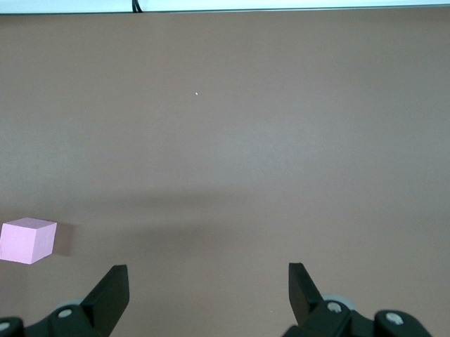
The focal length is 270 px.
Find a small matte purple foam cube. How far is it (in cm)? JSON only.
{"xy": [27, 239], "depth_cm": 47.1}
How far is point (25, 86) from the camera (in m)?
0.53
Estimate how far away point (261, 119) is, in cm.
53.2
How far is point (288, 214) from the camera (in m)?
0.53
